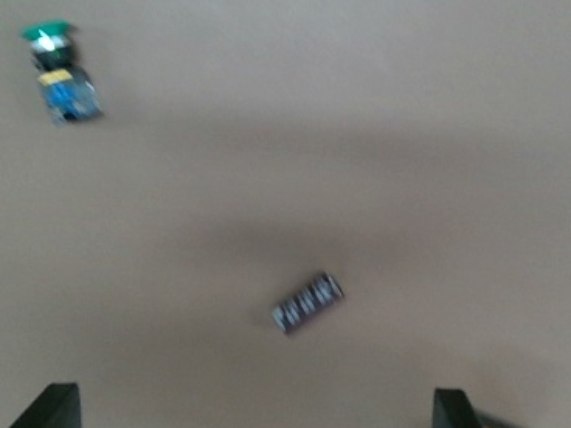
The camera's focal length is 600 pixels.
Is the green-capped button at column 58, row 67 at less than 12 in from the camera? Yes or no? No.
Let me know the depth of the spot at column 562, row 146. 20.4 in.
Estimate the distance between the camera and the spot at column 84, row 369. 22.9 in.
What is the distance between the camera and the spot at column 539, row 327? 22.3 in.
How far would I have to move to get from the green-capped button at column 58, row 67 to the spot at column 62, row 78 in a straight line? 0.5 in.
what depth is the spot at column 62, row 78 at 18.6 in.
